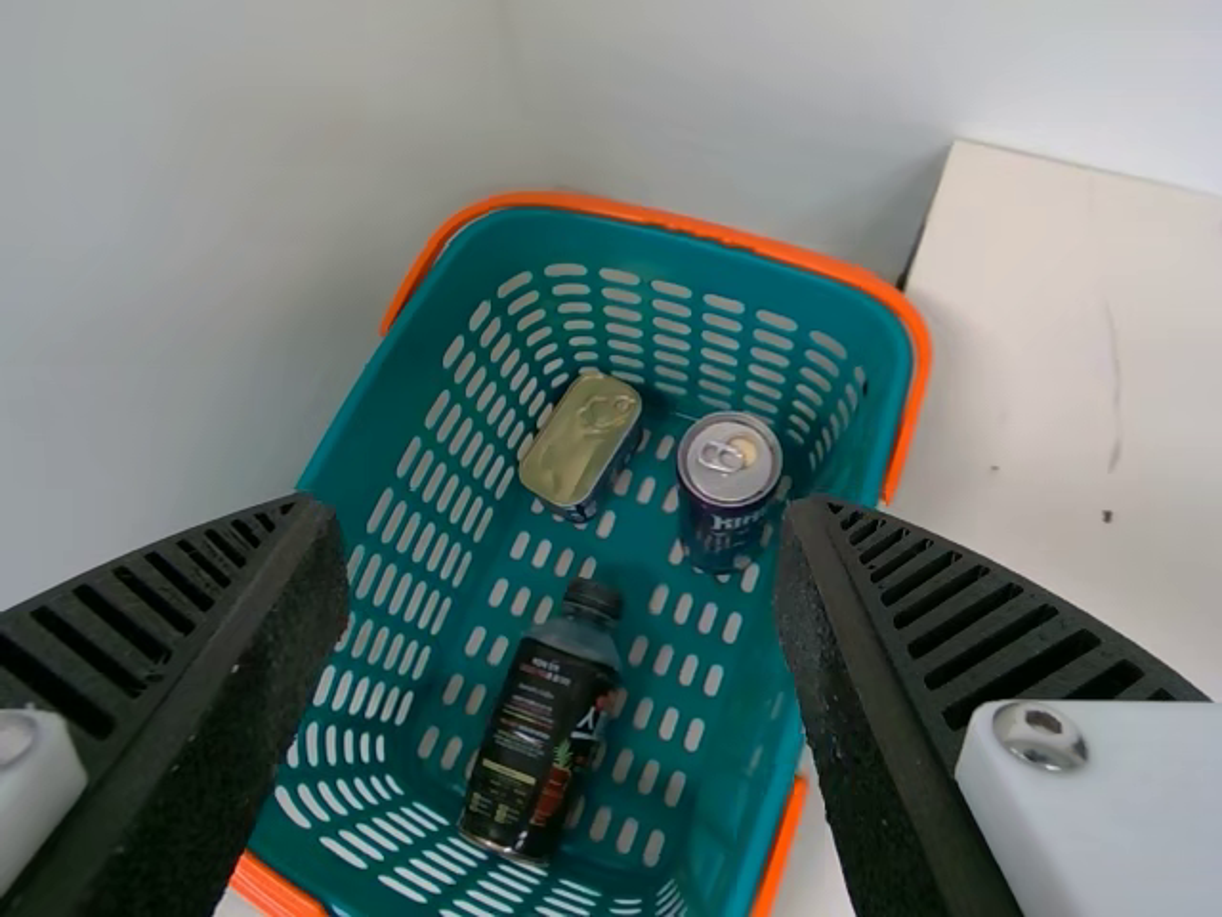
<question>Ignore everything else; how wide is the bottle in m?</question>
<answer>around 0.064 meters</answer>
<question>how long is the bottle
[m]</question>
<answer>around 0.161 meters</answer>
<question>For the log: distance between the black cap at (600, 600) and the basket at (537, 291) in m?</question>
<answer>around 0.201 meters</answer>
